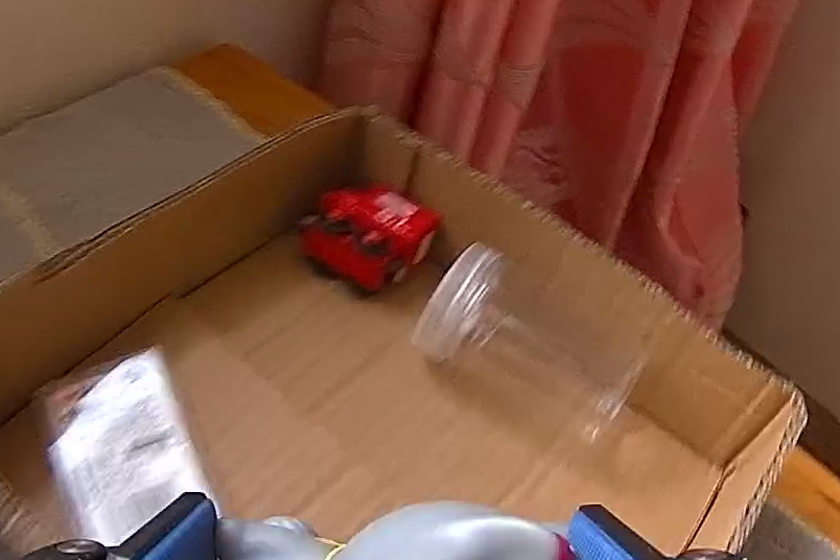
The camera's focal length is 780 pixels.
Query: The red toy car is the target. Which way does the flat labelled plastic case located at (x=118, y=441) have to move in the image to reach it, right or left?
Result: right
Query: In the wrist camera image, which vertical direction is the flat labelled plastic case located at (x=118, y=441) from the red toy car? Reply with down or up.
Result: down
Query: Quick one: the red toy car wider than 2 cm? True or false?
Result: true
